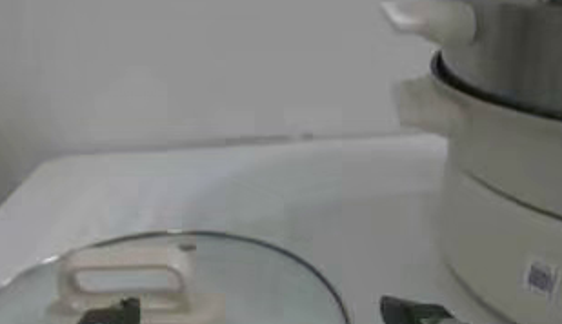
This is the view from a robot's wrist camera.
Input: Under 30 centimeters from the camera, the spot at [64, 297]? (yes/no)
Output: No
Input: Please tell me the depth of the spot at [266, 151] as seen from the camera.
Output: 70.2 centimeters
Input: Estimate, in the real 3D scene, the distance from the spot at [37, 310] to the spot at [281, 122].
Output: 38.0 centimeters
Input: Tell me how far into the scene the spot at [442, 239] sits, measured from the camera.
Output: 44.2 centimeters
Input: I want to know how far the spot at [55, 99] is from the camera.
Output: 71.6 centimeters
Input: If you measured straight from the spot at [266, 151] to the spot at [55, 99] with a ruler, what would you get?
Output: 26.8 centimeters
Input: What is the depth value of the spot at [37, 310]?
Output: 42.7 centimeters
Input: How far does the camera sit from the spot at [281, 122]?
Output: 72.4 centimeters
